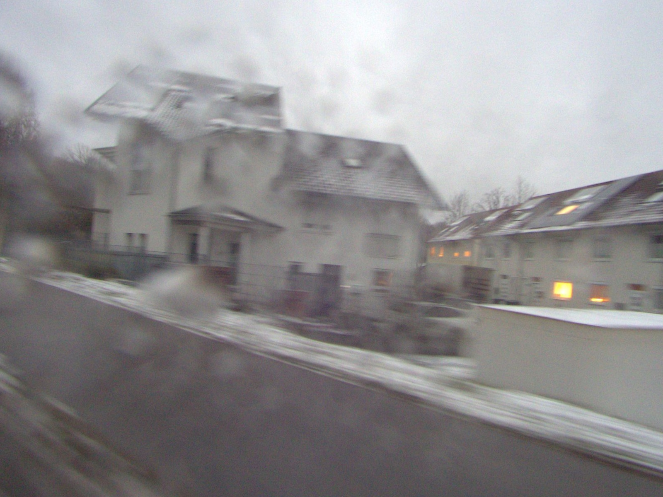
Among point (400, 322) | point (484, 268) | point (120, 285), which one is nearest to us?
point (400, 322)

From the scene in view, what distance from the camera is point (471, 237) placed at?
4549 cm

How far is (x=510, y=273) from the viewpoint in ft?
111

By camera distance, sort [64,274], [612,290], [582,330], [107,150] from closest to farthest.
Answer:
[582,330], [64,274], [107,150], [612,290]

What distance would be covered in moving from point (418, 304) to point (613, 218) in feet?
78.1

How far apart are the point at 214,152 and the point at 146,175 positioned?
312cm

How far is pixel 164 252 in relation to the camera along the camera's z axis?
16644mm

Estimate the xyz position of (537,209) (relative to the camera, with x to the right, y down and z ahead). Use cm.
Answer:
(1783, -324, 3569)

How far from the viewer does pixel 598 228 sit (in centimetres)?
2485

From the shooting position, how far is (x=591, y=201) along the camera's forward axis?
95.9 ft

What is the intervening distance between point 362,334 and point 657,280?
22.3 meters

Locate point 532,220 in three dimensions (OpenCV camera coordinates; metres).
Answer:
(16.42, -2.19, 33.58)

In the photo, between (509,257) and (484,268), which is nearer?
(484,268)

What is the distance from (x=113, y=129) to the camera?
62.1 ft

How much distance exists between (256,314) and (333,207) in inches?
460

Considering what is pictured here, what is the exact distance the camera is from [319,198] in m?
19.1

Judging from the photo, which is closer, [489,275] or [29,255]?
[29,255]

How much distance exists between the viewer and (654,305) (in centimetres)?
2186

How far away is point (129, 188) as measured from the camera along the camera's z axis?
726 inches

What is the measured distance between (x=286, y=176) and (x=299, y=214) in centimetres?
178

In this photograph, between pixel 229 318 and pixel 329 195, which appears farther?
pixel 329 195

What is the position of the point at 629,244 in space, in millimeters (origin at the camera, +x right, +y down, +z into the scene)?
(17086, -185, 23552)

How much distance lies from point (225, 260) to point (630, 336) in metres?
15.0
